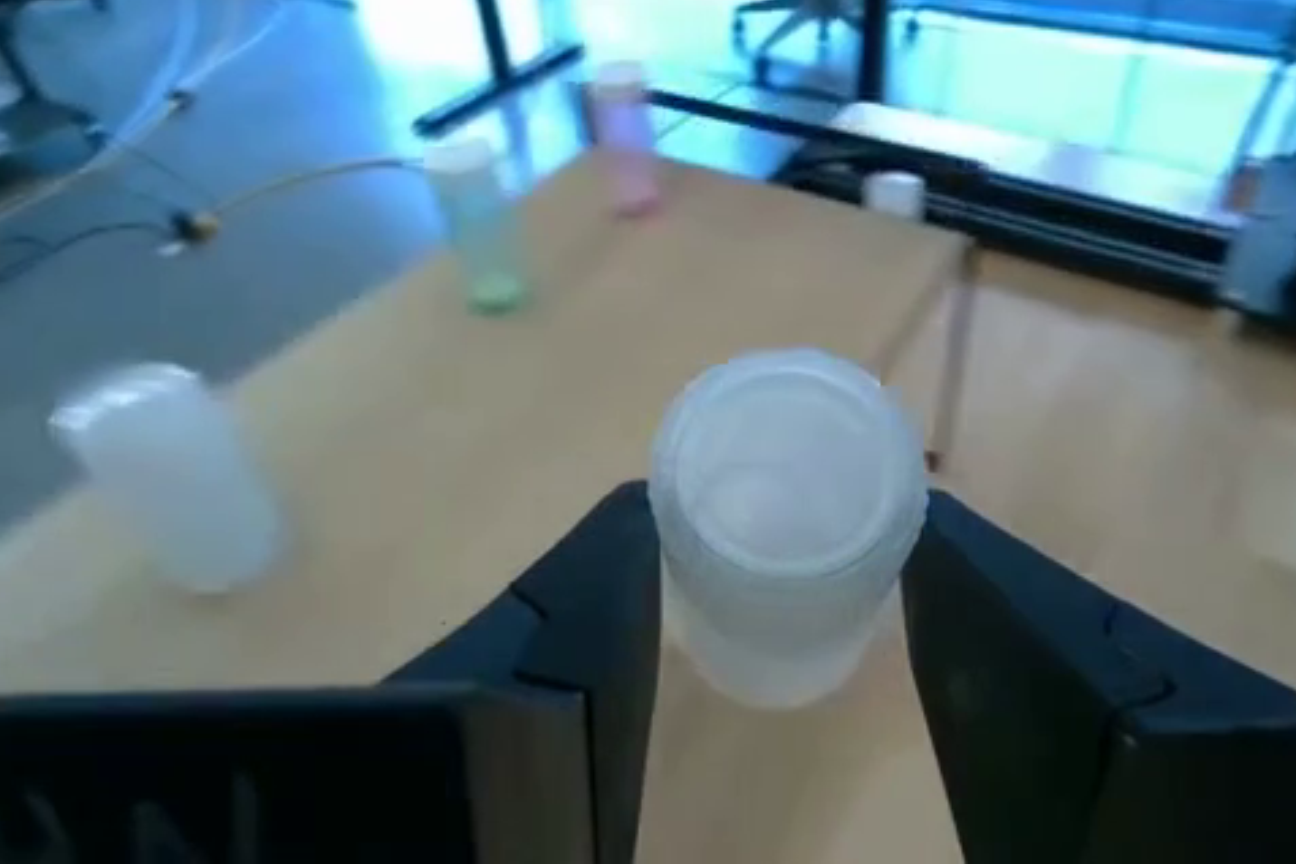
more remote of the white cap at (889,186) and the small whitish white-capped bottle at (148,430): The white cap
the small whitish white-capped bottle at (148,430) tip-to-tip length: 7 centimeters
